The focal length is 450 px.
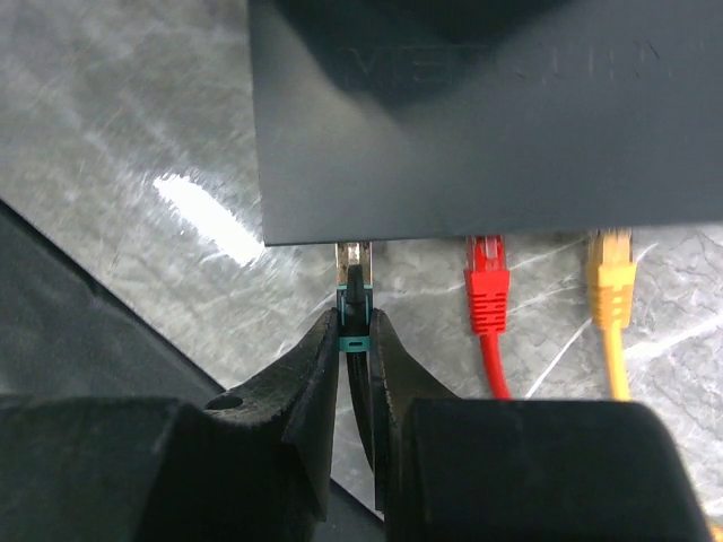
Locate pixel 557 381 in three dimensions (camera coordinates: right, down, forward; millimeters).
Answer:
(71, 43, 168)

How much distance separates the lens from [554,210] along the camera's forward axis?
0.127 metres

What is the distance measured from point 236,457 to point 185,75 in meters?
0.140

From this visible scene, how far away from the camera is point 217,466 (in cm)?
4.5

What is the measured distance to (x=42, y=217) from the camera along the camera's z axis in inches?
5.97

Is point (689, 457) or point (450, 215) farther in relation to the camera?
point (689, 457)

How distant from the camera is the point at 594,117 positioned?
124 millimetres

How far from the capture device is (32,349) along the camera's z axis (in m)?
0.154

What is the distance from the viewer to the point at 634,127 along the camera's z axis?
0.125 meters

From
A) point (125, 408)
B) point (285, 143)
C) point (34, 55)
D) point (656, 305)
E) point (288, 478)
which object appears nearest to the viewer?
point (125, 408)

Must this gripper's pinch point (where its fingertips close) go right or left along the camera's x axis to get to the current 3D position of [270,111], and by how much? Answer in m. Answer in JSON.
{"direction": "left", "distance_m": 0.022}

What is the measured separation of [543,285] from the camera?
0.163m

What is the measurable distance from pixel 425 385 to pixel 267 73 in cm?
9.0

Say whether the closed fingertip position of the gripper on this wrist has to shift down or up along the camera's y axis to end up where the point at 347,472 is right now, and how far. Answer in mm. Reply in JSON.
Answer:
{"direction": "down", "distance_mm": 59}

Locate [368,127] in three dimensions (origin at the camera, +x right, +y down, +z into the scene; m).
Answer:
(0.000, -0.039, 0.121)

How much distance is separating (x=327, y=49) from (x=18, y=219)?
0.398ft

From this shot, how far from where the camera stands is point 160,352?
159 millimetres

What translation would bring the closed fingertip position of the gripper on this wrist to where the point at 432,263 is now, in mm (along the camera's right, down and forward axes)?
(28, -20, 11)

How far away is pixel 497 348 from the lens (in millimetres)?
161

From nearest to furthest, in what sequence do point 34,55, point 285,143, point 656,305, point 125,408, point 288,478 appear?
1. point 125,408
2. point 288,478
3. point 285,143
4. point 34,55
5. point 656,305

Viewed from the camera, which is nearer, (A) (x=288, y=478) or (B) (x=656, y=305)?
(A) (x=288, y=478)

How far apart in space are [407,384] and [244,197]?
0.319 feet

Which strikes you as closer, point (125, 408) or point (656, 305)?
point (125, 408)

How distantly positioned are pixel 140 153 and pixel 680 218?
174 mm

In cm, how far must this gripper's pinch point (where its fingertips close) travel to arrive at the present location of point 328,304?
1.6

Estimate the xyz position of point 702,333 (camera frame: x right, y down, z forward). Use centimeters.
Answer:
(12.8, 2.5, 16.9)

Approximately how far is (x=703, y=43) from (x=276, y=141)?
12.5 cm
